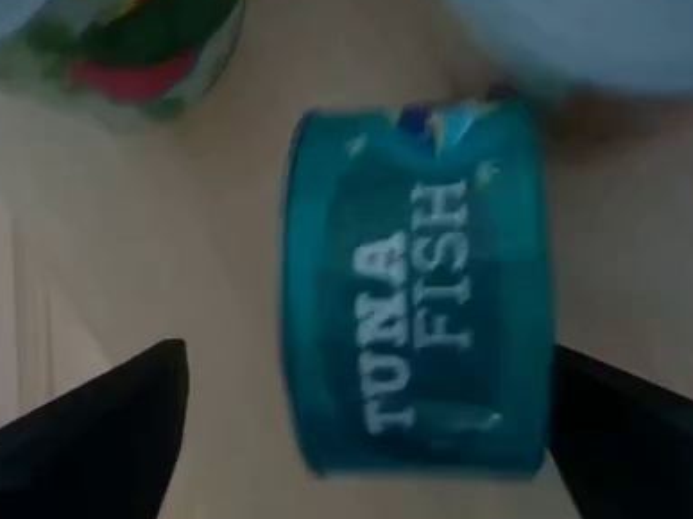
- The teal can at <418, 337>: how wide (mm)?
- 34mm.
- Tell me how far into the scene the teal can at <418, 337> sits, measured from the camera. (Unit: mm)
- 73mm.
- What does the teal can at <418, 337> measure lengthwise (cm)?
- 5.1cm.
